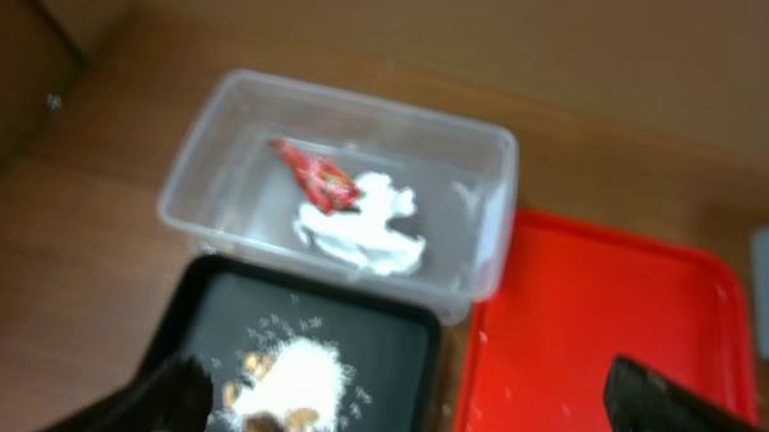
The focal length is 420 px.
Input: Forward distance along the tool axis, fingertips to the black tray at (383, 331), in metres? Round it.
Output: ~0.28 metres
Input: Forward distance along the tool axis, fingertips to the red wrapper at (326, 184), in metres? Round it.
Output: ~0.38 metres
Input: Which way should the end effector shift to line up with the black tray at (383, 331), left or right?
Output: left
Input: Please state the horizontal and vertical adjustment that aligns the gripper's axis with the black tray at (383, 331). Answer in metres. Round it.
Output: 0.03 metres left, 0.22 metres down
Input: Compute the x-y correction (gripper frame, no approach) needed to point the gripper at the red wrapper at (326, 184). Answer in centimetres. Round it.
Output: 9 centimetres left, 9 centimetres down
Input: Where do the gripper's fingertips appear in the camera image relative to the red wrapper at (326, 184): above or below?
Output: below
